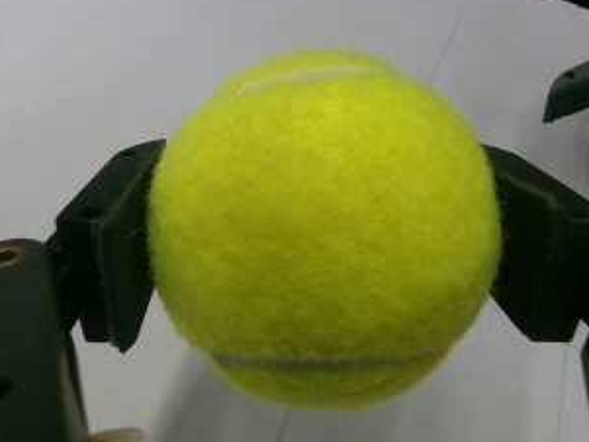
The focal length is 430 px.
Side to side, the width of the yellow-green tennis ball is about 6.5 centimeters.
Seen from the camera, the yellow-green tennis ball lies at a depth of 6.8 centimeters.
